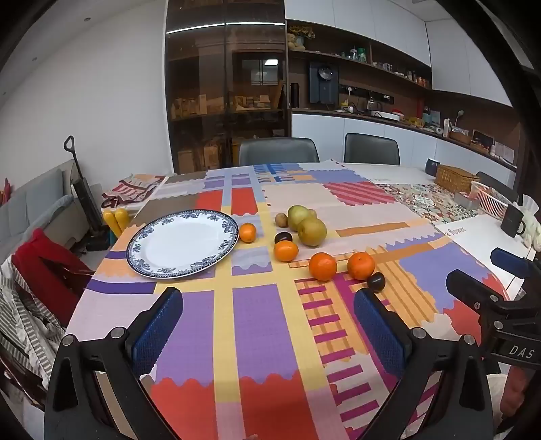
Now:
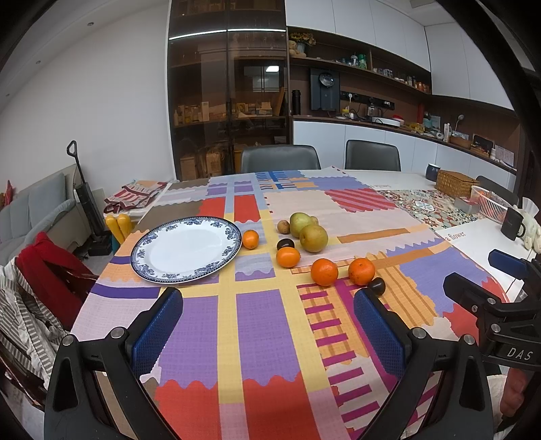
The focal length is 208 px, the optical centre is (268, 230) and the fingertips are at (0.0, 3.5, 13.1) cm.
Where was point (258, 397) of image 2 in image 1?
[254, 395]
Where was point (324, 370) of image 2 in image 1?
[323, 368]
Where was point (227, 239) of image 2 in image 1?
[223, 232]
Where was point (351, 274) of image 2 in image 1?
[350, 268]
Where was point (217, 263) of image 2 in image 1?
[213, 257]
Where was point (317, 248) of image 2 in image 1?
[315, 241]
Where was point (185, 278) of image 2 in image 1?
[180, 273]
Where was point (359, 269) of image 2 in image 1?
[359, 263]
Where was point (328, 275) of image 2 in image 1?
[327, 269]
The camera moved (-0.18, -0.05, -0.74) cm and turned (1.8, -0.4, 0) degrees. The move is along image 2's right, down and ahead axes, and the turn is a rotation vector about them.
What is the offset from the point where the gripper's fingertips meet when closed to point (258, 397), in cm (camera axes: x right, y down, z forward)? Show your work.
Match in image 1: (254, 395)
Lens distortion: too large to triangulate
Estimated depth ≈ 15.2 cm
Right of the camera ≈ -1.0 cm
Down from the camera ≈ 16.0 cm
Offset = (right, down, depth) - fingertips = (-1.0, 16.0, 15.2) - (0.0, 3.5, 13.1) = (-1.0, 12.5, 2.1) cm
Would the fingertips close on that exact spot? no
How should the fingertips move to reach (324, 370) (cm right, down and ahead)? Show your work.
Match in image 1: (323, 368)
Lens distortion: too large to triangulate
Estimated depth ≈ 17.4 cm
Right of the camera ≈ 5.9 cm
Down from the camera ≈ 14.5 cm
Offset = (right, down, depth) - fingertips = (5.9, 14.5, 17.4) - (0.0, 3.5, 13.1) = (5.9, 11.0, 4.3) cm
Would the fingertips close on that exact spot? no
